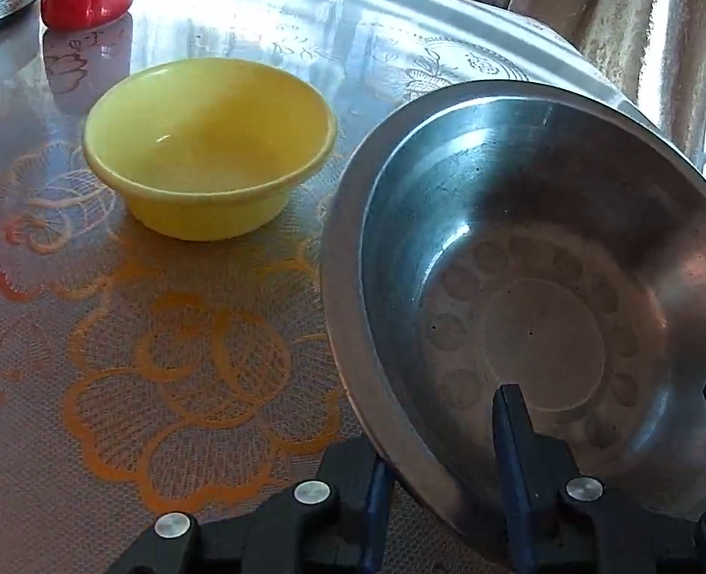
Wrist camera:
The z-distance from the camera to pixel (93, 61) is 28.0 cm.
In this image, the depth of pixel (660, 394) is roughly 15.4 cm.
The z-distance from the camera to pixel (186, 182) is 21.5 cm.
Seen from the camera, pixel (482, 301) lies at a depth of 17.0 cm.
